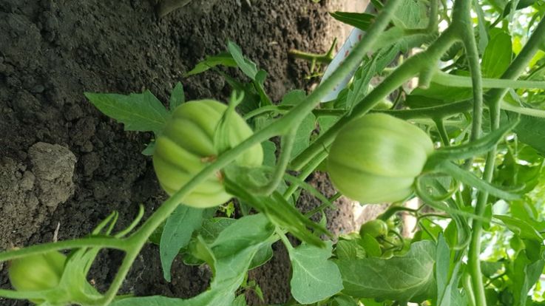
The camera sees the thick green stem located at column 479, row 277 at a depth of 17.8 in.
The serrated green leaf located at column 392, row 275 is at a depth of 22.2 in.
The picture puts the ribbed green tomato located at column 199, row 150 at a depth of 15.0 in.
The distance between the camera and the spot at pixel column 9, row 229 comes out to 22.0 in.
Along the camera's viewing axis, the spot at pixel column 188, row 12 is 28.2 in out.
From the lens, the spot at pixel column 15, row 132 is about 22.3 in away.
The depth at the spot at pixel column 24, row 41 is 22.8 in.
